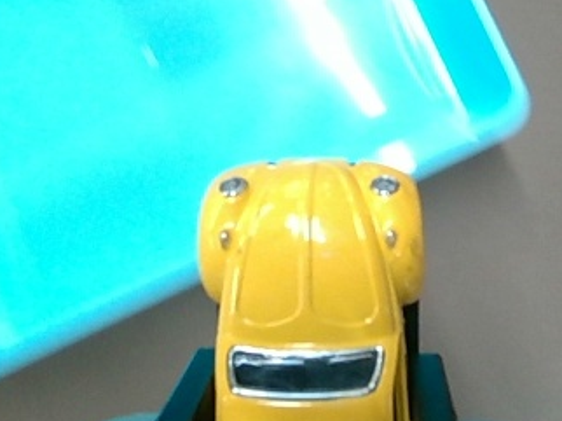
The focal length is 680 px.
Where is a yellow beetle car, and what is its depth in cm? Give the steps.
Location: (309, 245)
Opposite edges: (217, 365), (407, 365)
Size in the image = 407 - 217 = 190 px
Real size ≈ 3.6 cm
Distance = focal length × real size / size in the image = 680 × 3.6 / 190 = 12.9 cm
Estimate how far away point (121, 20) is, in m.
0.38
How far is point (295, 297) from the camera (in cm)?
12.5
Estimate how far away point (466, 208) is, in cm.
37.3
